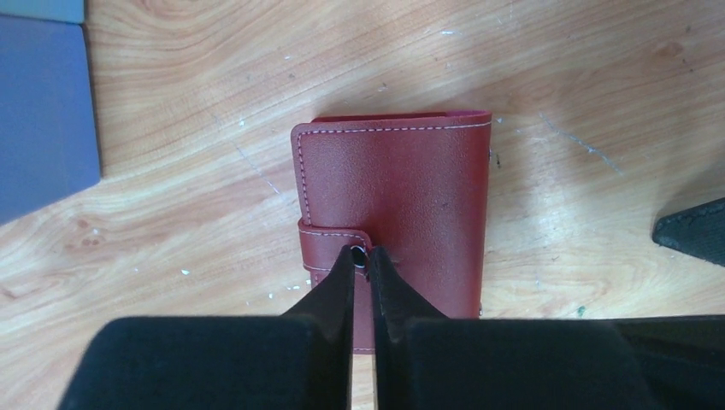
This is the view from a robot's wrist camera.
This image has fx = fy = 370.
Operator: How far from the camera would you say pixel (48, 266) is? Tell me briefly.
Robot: The camera depth at pixel (48, 266) is 20.5 centimeters.
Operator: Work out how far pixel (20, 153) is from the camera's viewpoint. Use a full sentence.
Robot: The estimated depth of pixel (20, 153) from the camera is 13.6 centimeters.
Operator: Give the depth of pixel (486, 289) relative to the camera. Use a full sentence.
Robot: Relative to the camera, pixel (486, 289) sits at a depth of 18.0 centimeters.
